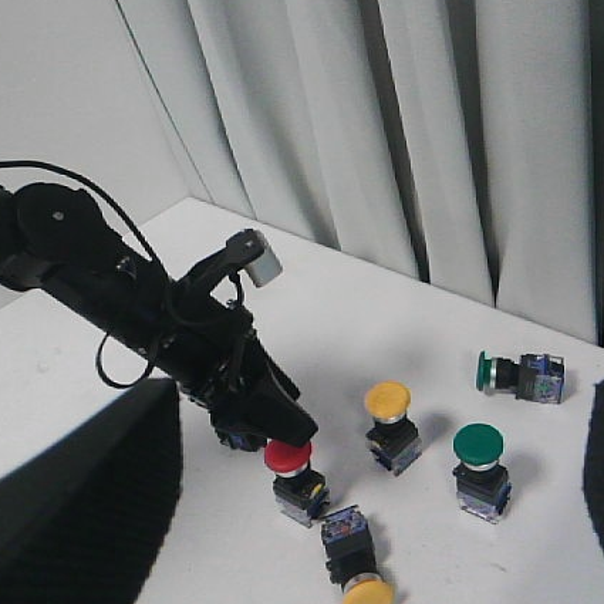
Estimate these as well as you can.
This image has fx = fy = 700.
- Tapping the yellow button near (390, 397) on its left side as the camera sees it: will that move the yellow button near (390, 397) away from the red button near (284, 458)?
- yes
- Would a robot be mistaken if it reported that the red button near (284, 458) appears right of the yellow button near (390, 397) in the camera image?
- yes
